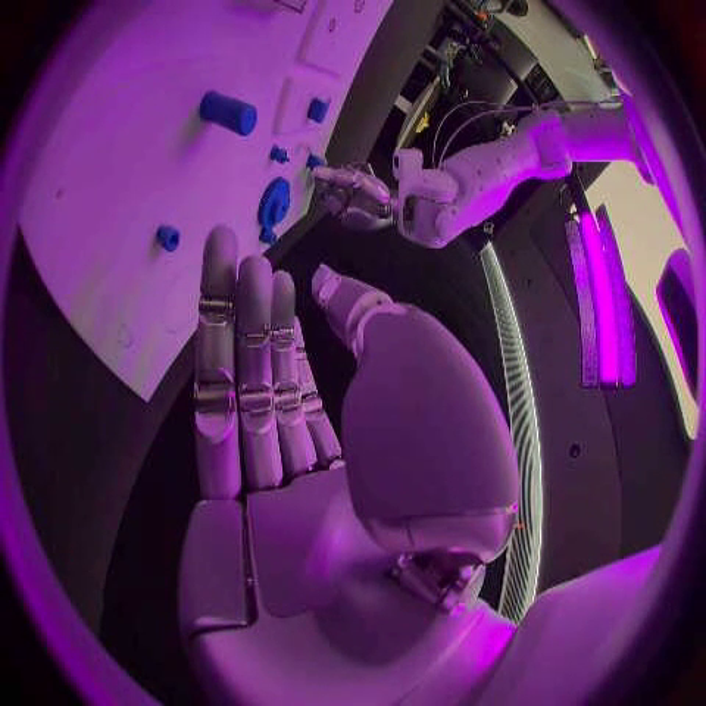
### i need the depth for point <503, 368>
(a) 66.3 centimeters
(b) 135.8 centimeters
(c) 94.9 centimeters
b

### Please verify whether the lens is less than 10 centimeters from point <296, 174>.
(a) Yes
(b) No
b

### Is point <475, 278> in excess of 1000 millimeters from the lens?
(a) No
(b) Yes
b

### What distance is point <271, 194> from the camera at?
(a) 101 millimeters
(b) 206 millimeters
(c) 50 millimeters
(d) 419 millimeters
b

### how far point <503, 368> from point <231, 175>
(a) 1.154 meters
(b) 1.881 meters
b

